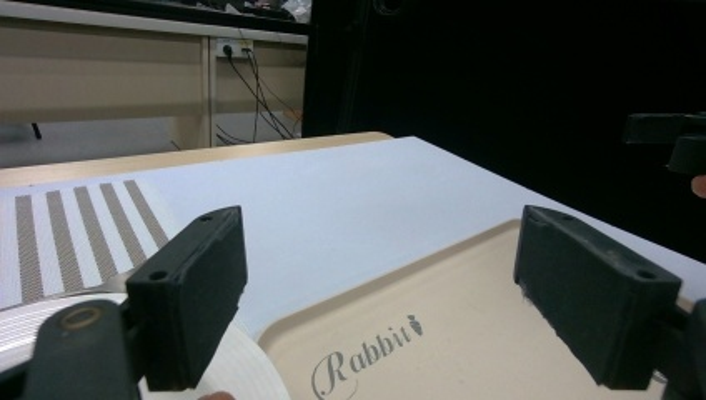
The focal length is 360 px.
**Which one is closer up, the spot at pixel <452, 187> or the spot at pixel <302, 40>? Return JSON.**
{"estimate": "spot at pixel <452, 187>"}

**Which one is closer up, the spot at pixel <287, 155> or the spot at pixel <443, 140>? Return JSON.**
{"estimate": "spot at pixel <287, 155>"}

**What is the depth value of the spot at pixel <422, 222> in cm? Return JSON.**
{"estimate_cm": 43.2}

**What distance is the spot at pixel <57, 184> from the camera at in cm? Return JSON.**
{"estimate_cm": 37.5}

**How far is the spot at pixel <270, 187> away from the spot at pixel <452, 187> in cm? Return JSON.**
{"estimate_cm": 26.9}

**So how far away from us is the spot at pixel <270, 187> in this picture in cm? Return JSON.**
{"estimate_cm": 44.9}

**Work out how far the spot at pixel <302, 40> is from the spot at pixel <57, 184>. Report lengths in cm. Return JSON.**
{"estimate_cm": 153.7}

